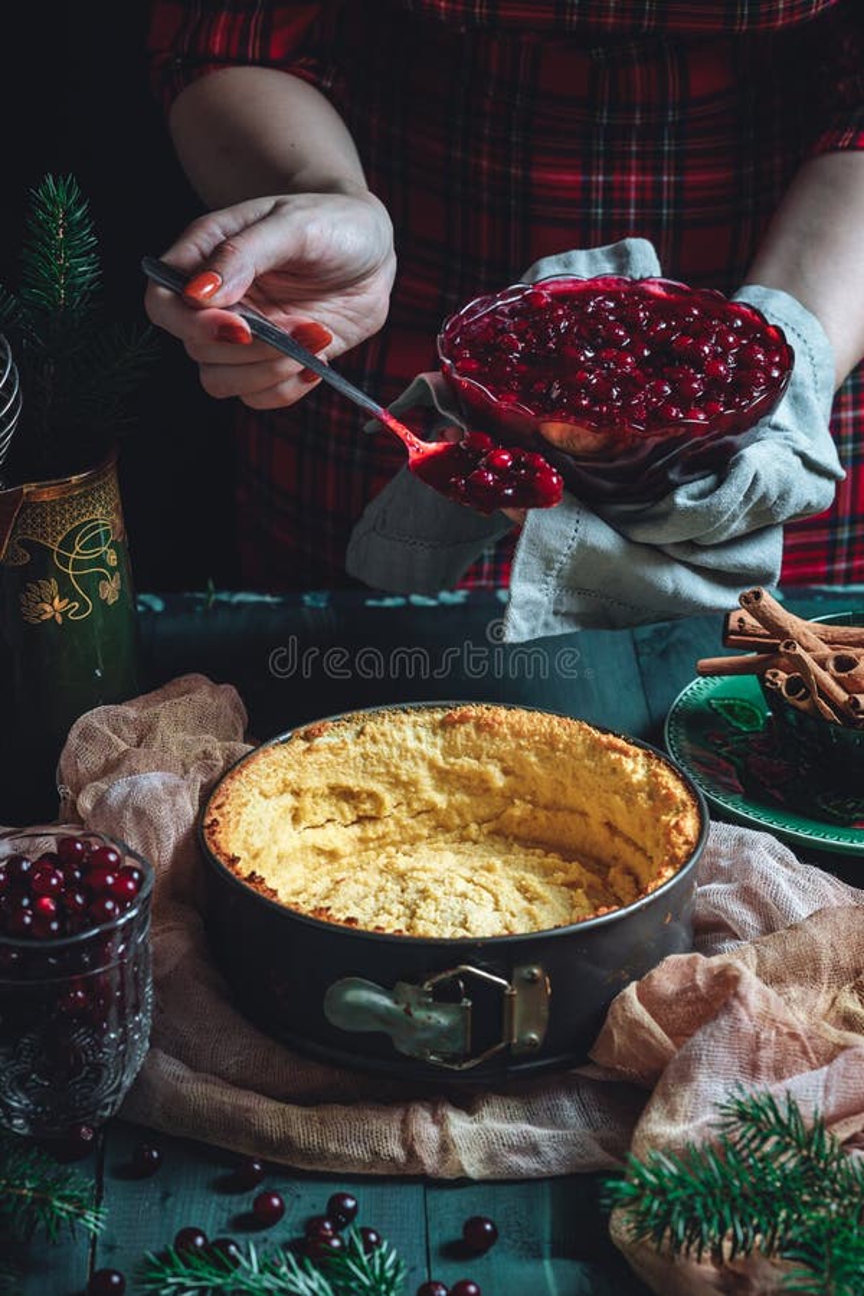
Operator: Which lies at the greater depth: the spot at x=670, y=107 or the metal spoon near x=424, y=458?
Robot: the spot at x=670, y=107
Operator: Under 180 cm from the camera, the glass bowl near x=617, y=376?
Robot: yep
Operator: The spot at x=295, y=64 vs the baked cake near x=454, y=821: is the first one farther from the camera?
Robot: yep
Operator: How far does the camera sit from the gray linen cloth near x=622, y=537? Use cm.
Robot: 100 cm
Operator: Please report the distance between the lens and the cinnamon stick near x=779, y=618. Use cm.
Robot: 99 cm
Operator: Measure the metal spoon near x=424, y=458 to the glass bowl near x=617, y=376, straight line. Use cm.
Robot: 10 cm
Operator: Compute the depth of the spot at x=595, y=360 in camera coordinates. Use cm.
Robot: 94 cm
